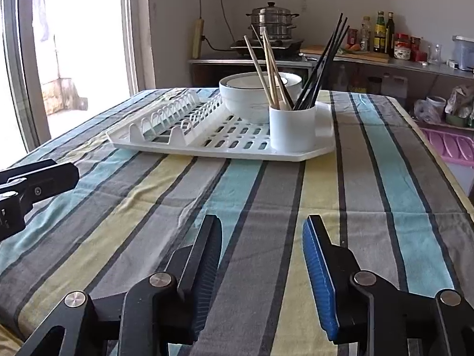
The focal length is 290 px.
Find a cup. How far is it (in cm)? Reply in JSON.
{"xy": [291, 129], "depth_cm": 39.4}
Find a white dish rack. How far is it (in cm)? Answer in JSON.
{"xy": [220, 138], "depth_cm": 47.4}
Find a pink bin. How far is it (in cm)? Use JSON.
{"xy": [459, 150], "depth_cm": 125.8}
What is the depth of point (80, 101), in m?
2.92
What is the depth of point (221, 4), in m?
1.72
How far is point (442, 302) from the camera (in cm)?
6.1
